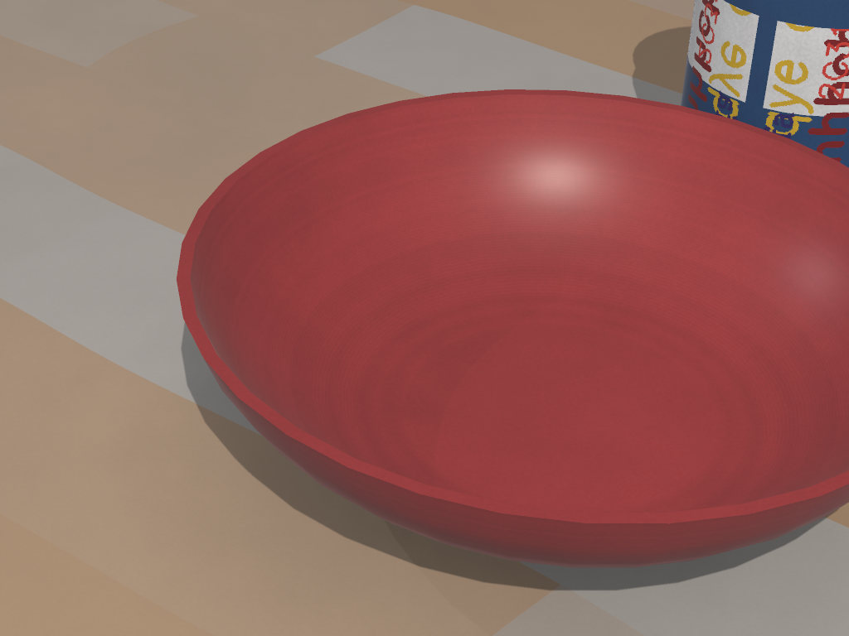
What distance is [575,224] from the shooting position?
0.452m

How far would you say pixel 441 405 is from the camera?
404mm

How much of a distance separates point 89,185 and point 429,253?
0.113 metres

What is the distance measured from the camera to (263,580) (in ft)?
1.172

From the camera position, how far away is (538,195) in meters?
0.454

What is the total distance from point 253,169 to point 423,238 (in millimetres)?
54

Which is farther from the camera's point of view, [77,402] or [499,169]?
[499,169]

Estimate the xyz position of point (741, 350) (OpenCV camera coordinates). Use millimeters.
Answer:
(79, 8, 422)

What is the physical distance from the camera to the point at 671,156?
1.476 feet

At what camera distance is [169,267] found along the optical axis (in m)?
0.457

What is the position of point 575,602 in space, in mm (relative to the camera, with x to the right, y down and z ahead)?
(32, 60, 355)

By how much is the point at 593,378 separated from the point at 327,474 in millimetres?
106

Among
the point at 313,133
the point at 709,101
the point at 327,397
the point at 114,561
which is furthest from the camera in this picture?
the point at 709,101

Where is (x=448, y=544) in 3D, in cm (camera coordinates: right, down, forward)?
(0.5, 4.5, 33.8)

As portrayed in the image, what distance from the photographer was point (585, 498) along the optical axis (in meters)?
0.377

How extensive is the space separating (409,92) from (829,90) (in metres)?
0.154

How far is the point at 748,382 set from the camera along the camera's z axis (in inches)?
16.32

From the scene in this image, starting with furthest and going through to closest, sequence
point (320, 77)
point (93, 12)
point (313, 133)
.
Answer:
point (93, 12), point (320, 77), point (313, 133)

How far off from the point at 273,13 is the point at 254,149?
3.97 inches

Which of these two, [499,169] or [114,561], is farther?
[499,169]

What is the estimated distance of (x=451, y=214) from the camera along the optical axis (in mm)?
449

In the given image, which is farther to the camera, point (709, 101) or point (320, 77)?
point (320, 77)

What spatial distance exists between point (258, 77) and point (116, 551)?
23.2 centimetres
